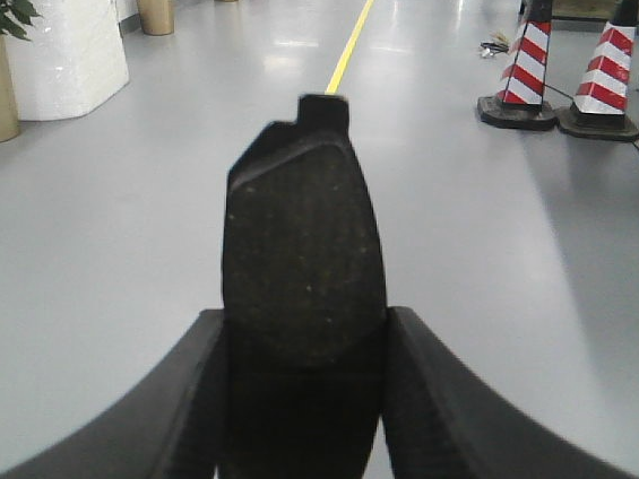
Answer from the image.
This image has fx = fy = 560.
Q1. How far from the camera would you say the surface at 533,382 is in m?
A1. 1.47

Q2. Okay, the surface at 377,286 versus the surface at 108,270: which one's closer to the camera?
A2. surface at 377,286

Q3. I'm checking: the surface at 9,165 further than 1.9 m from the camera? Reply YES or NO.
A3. YES

